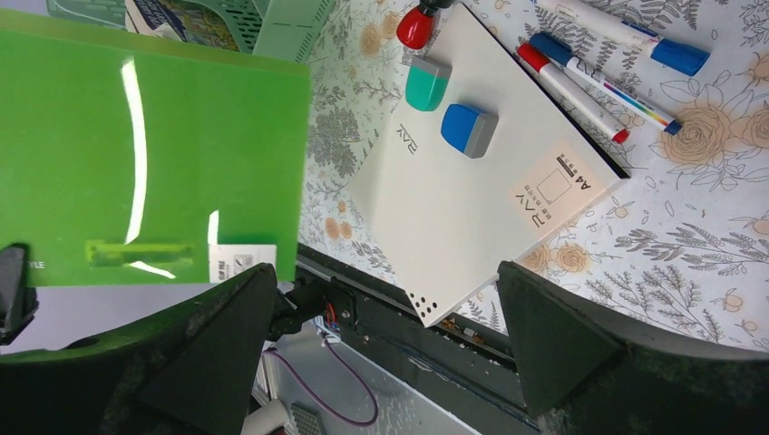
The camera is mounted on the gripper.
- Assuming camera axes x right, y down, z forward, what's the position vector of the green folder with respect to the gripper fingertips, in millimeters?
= -215, -106, 209
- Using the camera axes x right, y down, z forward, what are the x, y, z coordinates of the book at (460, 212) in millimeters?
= 81, -11, 442
